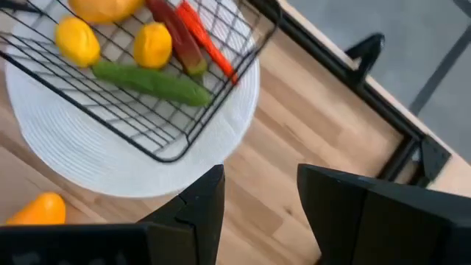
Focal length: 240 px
Question: Between saying the basket at [154, 122] is on the photo's right and saying it is on the photo's left, which is accurate, the second or the first?
Answer: the second

Question: Is the pixel column number of the large orange-yellow fruit at [96, 12] higher than that of the image's centre column?
Answer: no

Question: If this photo were flipped top-to-bottom, on which side would the cucumber appear, right or left?
Answer: left

